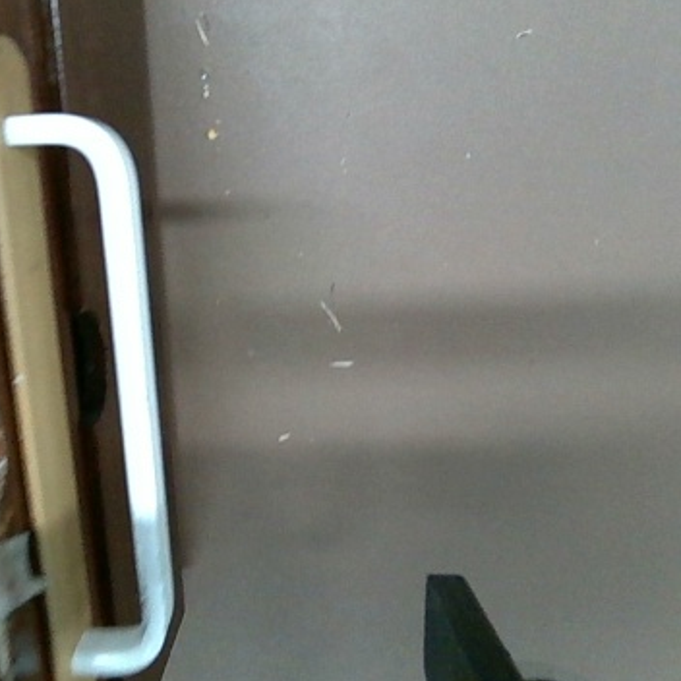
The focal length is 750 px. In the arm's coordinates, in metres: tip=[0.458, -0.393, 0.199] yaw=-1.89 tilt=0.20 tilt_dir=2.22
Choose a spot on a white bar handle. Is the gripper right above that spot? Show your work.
White bar handle: pixel (107, 651)
Spot straight below the gripper: (279, 335)
Error right in the image ≈ -0.040 m
Error up in the image ≈ -0.052 m
Image right, in the arm's axes = (cos(yaw), sin(yaw)) = (cos(-1.89), sin(-1.89)) = (-0.314, -0.949)
Image up, in the arm's axes = (-sin(yaw), cos(yaw)) = (0.949, -0.314)
Move = error right × image right + error up × image up = -0.040 × (-0.314, -0.949) + (-0.052) × (0.949, -0.314) = (-0.037, 0.054) m
New position = tip + move = (0.458, -0.393) + (-0.037, 0.054) = (0.421, -0.339) m
Length of the move = √((-0.037)² + 0.054²) = 0.065 m
Lined up (within 0.02 m)? 0.065 ≥ 0.02, so no
